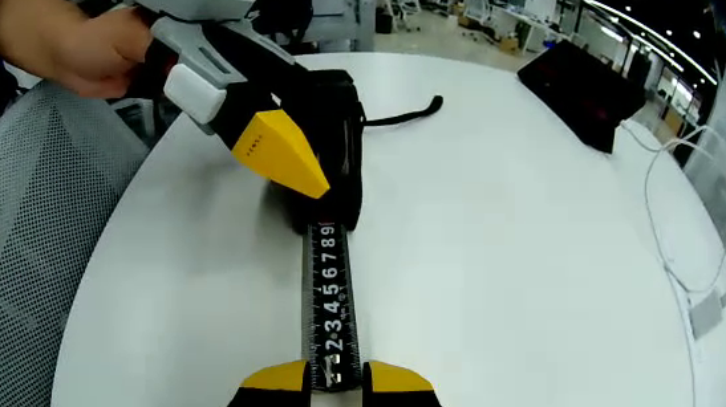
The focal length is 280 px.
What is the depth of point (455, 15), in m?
3.69
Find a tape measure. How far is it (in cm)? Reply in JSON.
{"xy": [329, 342], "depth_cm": 11.5}
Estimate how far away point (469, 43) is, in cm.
290.7
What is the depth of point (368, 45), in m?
0.81
